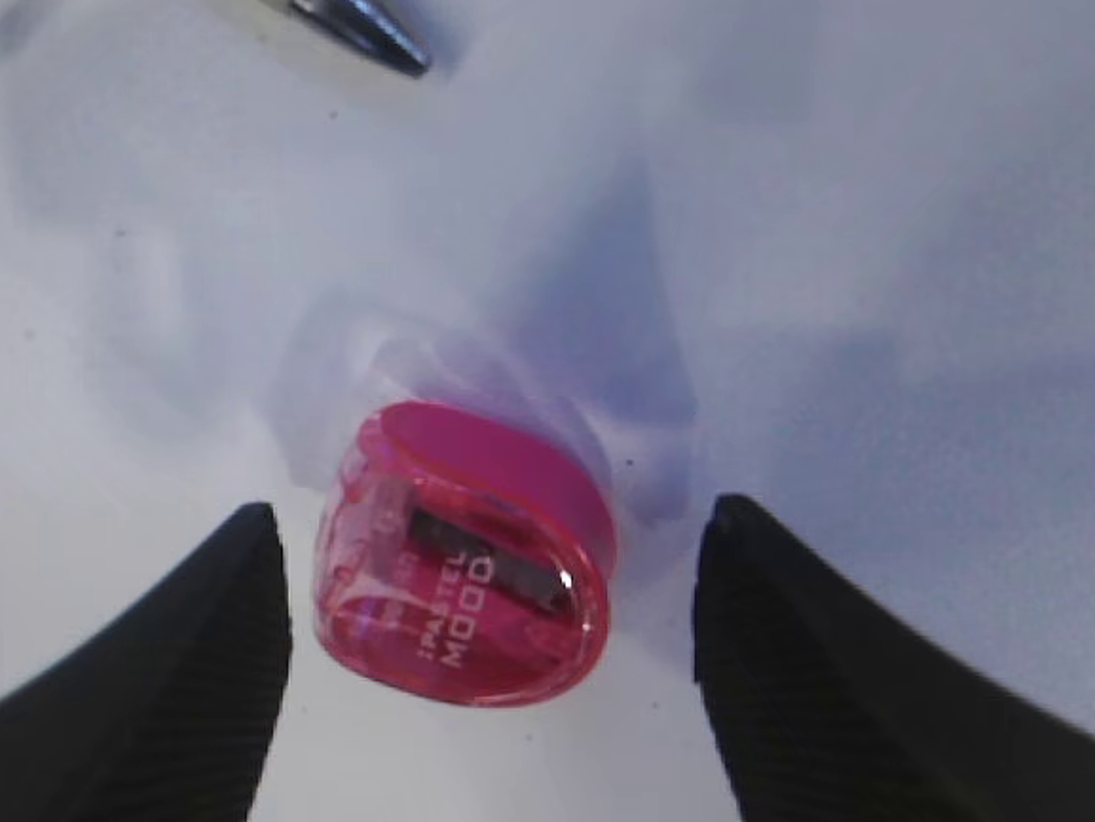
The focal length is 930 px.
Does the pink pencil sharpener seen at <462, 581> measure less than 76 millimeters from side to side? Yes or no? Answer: yes
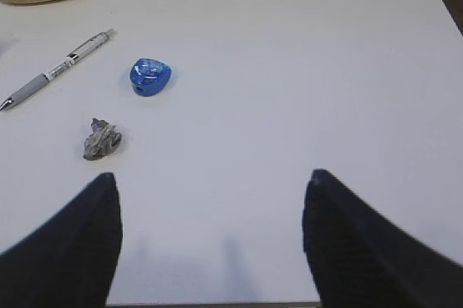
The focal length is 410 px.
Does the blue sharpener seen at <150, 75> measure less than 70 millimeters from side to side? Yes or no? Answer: yes
